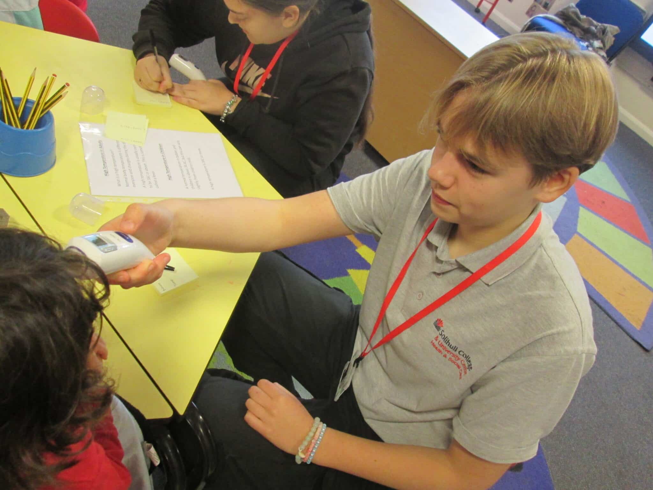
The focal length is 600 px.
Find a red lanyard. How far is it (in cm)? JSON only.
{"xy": [445, 295], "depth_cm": 90.7}
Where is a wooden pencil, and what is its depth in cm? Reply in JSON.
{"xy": [42, 101], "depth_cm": 90.2}
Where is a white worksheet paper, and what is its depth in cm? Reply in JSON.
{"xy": [158, 165], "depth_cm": 103.4}
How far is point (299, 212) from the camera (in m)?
1.033
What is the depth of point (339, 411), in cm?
104.3
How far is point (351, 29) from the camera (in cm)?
126.0
